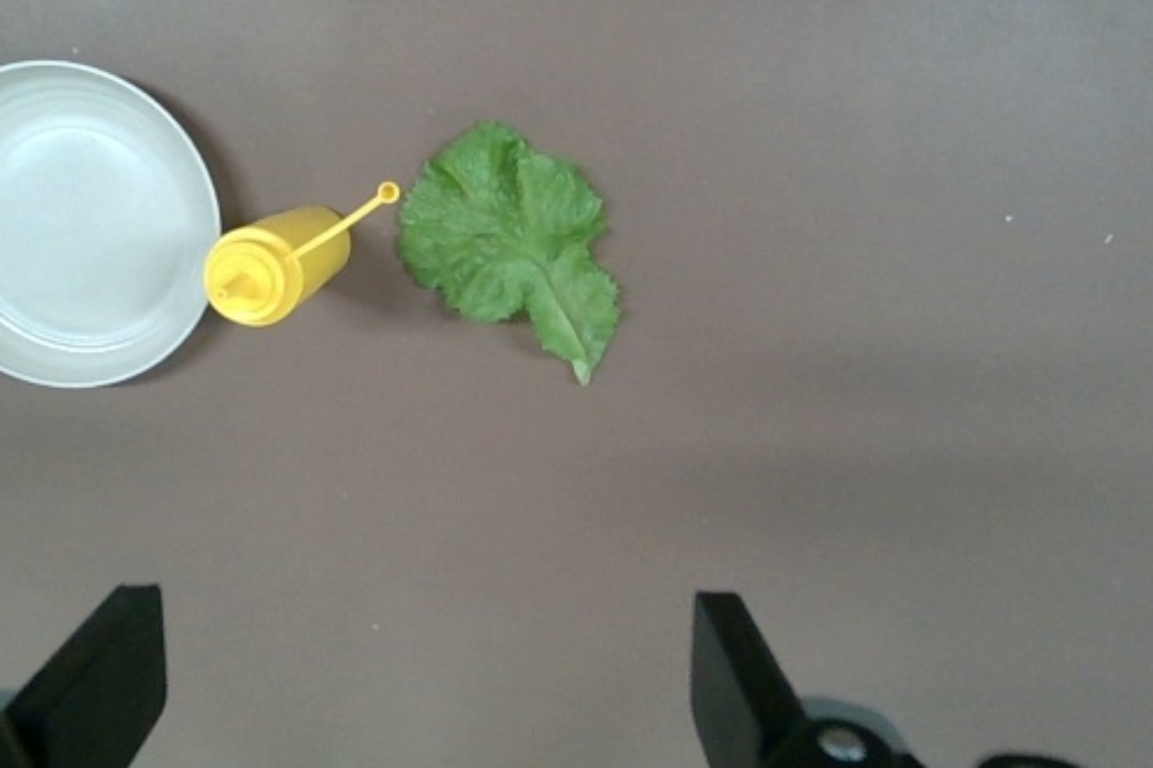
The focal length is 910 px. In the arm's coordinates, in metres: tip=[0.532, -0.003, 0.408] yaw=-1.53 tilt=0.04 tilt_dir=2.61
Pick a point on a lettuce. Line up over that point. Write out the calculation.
Lettuce: at (512, 246)
Where the gripper would land: (485, 287)
Error right in the picture ≈ 0.017 m
Error up in the picture ≈ 0.023 m
Picture right, in the arm's axes = (cos(yaw), sin(yaw)) = (cos(-1.53), sin(-1.53)) = (0.041, -0.999)
Picture up, in the arm's axes = (-sin(yaw), cos(yaw)) = (0.999, 0.041)
Move = error right × picture right + error up × picture up = 0.017 × (0.041, -0.999) + 0.023 × (0.999, 0.041) = (0.024, -0.016) m
Goal = tip + move = (0.532, -0.003) + (0.024, -0.016) = (0.556, -0.019) m
Length of the move = √(0.024² + (-0.016)²) = 0.029 m
Lined up before the move (within 0.02 m)? 0.029 ≥ 0.02, so no
